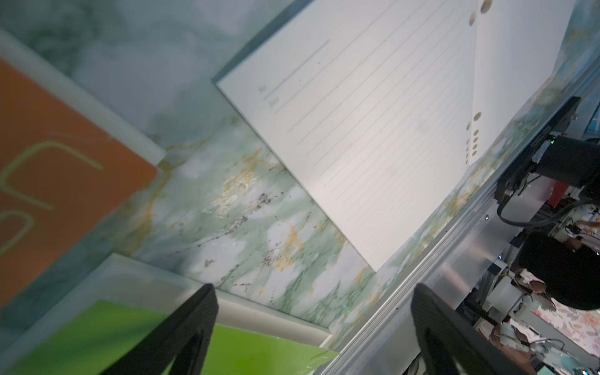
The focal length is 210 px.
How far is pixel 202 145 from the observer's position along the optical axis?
0.264 ft

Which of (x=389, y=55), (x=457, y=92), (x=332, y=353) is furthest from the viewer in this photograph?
(x=332, y=353)

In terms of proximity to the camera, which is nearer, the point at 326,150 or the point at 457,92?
the point at 326,150

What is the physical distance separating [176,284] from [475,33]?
22.1 centimetres

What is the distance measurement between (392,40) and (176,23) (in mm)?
93

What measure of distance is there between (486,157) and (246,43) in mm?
296

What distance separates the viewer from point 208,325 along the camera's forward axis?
0.09 m

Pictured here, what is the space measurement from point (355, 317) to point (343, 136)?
0.723ft

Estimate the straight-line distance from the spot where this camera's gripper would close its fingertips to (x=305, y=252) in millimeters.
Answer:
47

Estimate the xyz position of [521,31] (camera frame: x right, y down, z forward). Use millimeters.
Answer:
(167, -107, 164)

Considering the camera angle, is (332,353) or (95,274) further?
(332,353)

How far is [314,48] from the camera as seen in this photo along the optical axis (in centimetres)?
8.5

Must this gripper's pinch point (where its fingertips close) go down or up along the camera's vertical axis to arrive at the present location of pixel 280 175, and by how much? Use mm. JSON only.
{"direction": "up", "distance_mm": 51}

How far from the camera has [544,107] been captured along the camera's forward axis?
0.29m

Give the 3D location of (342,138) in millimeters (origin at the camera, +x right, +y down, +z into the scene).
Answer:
(18, -20, 114)

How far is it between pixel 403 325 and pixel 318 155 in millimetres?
435

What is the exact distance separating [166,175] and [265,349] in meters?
0.16

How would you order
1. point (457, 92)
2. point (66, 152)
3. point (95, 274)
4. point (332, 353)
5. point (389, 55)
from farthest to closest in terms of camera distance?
1. point (332, 353)
2. point (457, 92)
3. point (389, 55)
4. point (95, 274)
5. point (66, 152)

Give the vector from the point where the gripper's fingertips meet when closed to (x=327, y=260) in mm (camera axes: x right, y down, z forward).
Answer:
(14, 9, 66)

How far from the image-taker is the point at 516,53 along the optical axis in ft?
0.58

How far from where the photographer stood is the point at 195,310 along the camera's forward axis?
8.2 cm

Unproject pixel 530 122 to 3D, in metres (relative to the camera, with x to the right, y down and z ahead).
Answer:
(0.307, -0.071, 0.289)

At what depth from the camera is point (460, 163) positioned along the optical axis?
212 millimetres

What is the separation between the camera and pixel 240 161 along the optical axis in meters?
0.09

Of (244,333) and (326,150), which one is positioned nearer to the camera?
(326,150)

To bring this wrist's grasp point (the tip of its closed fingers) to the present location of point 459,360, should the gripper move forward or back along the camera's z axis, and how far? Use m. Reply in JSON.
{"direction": "back", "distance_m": 0.030}

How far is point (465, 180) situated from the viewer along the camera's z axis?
246 millimetres
